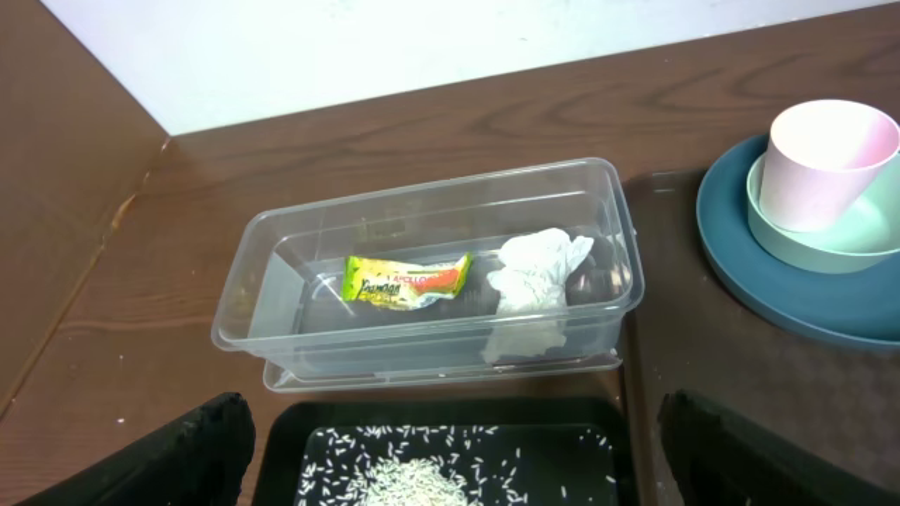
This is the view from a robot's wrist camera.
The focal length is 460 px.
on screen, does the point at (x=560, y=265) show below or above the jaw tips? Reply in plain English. The point at (x=560, y=265) appears above the jaw tips in the camera image.
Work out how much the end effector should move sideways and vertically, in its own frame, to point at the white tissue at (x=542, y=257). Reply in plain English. The sideways and vertical offset from the gripper's axis to the white tissue at (x=542, y=257) is 8 cm to the right and 10 cm down.
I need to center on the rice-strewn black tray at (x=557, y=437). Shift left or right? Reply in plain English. That's right.
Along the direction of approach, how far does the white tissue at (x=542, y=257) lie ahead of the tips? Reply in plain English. 28 cm along the approach axis.
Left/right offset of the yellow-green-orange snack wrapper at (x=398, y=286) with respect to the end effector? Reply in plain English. Probably 5 cm to the left.
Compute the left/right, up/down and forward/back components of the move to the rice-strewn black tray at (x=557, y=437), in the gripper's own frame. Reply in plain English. Go 8 cm to the right, 20 cm down and 17 cm forward.
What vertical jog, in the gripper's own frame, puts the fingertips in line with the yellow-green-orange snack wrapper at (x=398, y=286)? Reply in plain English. Move the gripper 14 cm down.
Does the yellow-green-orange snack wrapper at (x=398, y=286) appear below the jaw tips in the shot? No.
